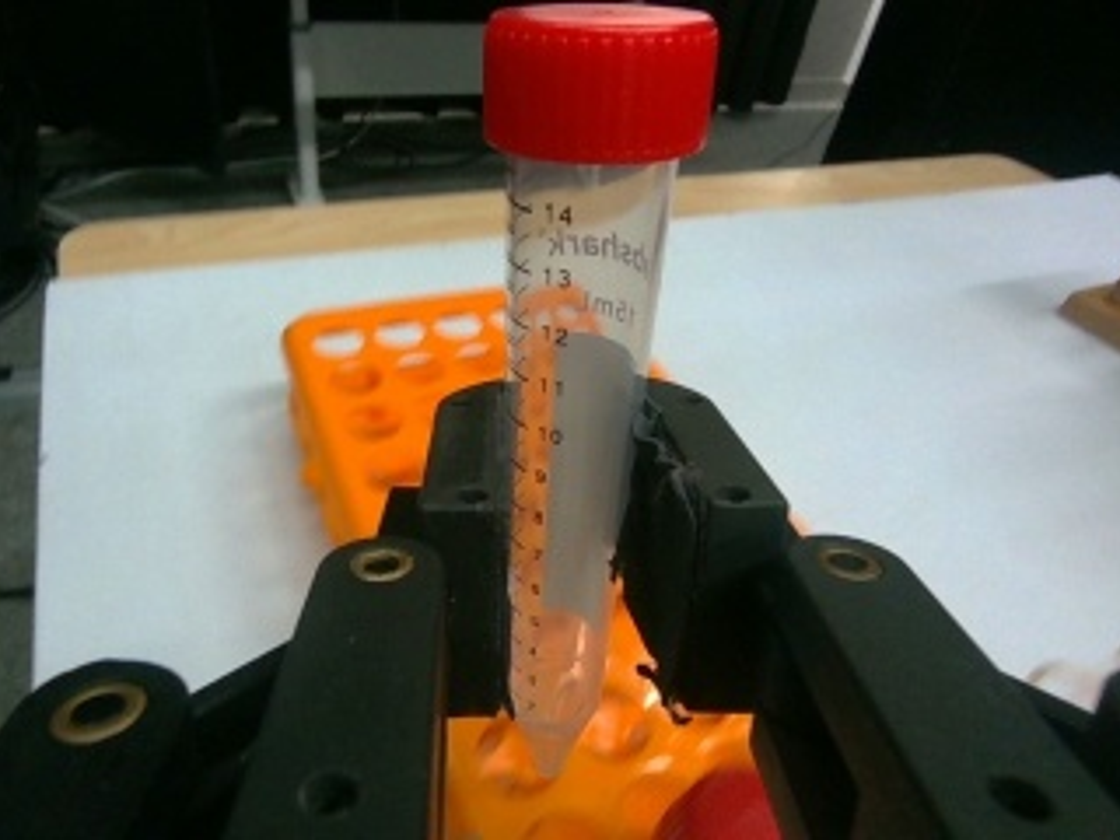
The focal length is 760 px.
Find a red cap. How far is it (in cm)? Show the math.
Position in the image: (596, 85)
Opposite edges: (484, 84), (712, 84)
Size in the image = 712 - 484 = 228 px
Physical size ~ 2.1 cm
Depth = focal length * physical size / size in the image = 760 * 2.1 / 228 = 7.0 cm
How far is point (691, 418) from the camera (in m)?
0.092
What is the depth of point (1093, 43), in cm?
106.3
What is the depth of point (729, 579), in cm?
7.6
